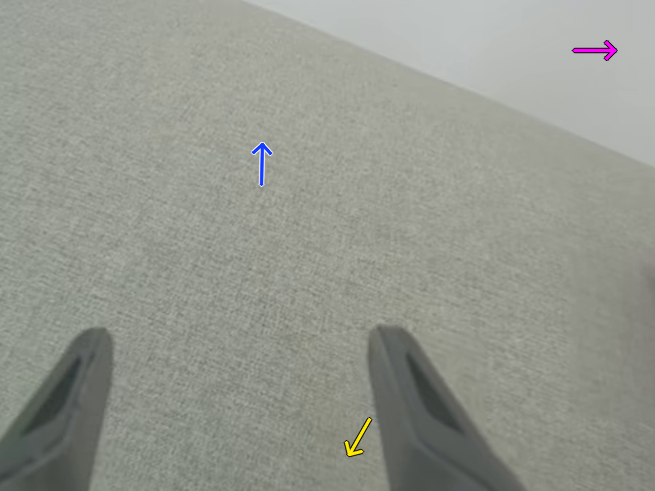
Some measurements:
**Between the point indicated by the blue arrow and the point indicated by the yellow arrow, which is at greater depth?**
the point indicated by the blue arrow

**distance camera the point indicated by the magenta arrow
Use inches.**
24.9 inches

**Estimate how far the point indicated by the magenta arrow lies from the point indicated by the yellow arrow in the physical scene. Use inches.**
22.2 inches

